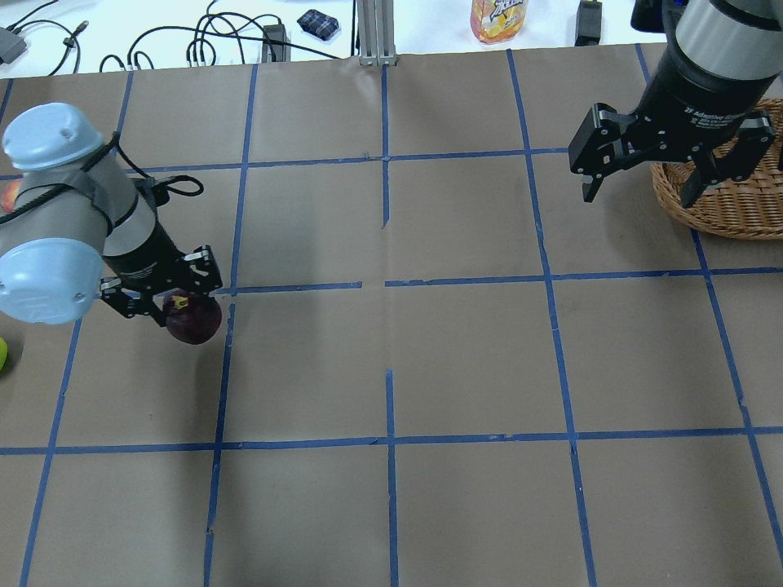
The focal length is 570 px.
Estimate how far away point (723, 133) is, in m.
0.42
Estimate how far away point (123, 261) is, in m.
0.62
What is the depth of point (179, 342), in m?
0.86
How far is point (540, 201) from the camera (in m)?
0.93
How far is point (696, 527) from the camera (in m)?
0.72
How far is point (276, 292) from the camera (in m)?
0.89
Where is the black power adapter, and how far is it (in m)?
(589, 15), 1.161 m
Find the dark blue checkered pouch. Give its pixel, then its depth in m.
(320, 25), 1.206 m
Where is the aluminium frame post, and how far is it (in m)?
(377, 46), 1.027 m
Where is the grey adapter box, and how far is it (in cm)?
(6, 44), 122.8 cm
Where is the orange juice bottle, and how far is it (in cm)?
(492, 21), 114.9 cm
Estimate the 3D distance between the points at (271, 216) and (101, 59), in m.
0.60
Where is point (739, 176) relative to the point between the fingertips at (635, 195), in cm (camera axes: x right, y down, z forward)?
6.4, -0.7, -5.6
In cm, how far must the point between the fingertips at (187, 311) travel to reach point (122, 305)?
9.0
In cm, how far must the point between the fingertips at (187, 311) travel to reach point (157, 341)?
12.7
